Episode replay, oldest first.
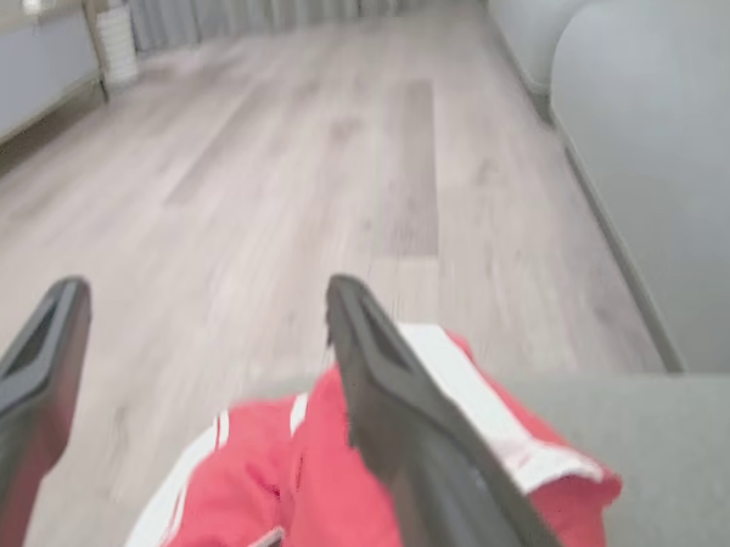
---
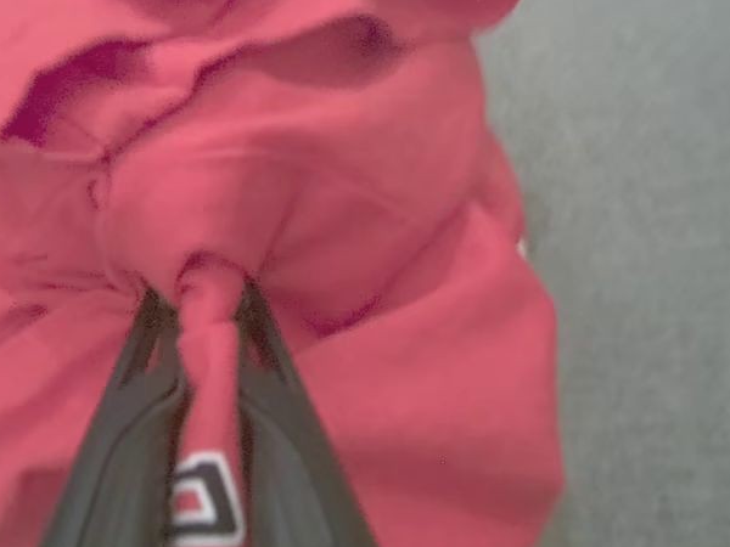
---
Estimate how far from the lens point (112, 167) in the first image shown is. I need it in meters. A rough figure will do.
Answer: Estimated at 1.9 metres.
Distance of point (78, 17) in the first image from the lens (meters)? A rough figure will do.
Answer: Depth: 2.4 metres.
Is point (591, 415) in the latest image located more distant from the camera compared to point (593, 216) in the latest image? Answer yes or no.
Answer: no
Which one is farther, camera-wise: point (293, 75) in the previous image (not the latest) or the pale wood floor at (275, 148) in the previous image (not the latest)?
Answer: My answer is point (293, 75) in the previous image (not the latest).
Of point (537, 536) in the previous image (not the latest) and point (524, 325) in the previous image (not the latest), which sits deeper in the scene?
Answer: It's point (524, 325) in the previous image (not the latest).
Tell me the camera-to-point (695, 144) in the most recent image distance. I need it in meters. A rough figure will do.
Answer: Approximately 0.2 metres.
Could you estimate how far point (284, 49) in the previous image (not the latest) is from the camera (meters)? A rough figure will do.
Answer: Depth: 3.0 metres.
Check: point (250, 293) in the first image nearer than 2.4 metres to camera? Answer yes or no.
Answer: yes
